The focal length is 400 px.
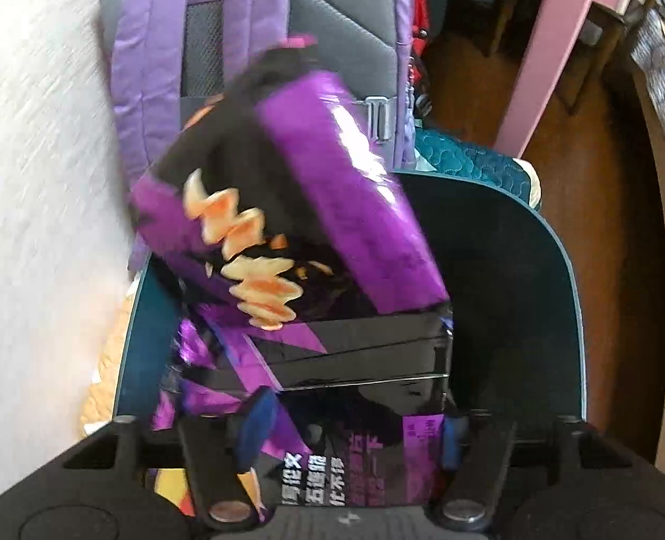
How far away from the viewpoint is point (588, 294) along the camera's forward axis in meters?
0.83

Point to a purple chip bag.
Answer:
(298, 263)

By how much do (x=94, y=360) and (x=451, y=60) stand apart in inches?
51.38

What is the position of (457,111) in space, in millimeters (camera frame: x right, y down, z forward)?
(365, -477, 1078)

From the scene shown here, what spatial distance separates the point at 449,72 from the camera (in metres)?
1.15

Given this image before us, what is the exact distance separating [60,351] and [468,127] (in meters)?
1.10

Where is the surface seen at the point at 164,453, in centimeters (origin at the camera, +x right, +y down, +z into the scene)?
(-4.0, 4.2, 8.0)

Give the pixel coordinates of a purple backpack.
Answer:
(257,46)

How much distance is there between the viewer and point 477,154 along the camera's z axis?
548mm

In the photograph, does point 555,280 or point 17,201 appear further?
point 17,201

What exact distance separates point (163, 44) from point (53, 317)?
32.3 centimetres

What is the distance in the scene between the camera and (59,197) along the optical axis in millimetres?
352

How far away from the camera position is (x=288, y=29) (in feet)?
0.86

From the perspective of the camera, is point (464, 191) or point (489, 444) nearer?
point (489, 444)

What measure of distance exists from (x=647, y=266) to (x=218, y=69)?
111.1 centimetres

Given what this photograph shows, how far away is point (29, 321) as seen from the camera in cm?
34.4

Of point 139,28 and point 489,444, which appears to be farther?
point 139,28

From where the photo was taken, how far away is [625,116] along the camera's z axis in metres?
1.06

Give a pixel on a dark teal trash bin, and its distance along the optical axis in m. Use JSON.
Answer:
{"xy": [558, 285], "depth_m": 0.179}

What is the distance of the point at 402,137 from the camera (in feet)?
1.21
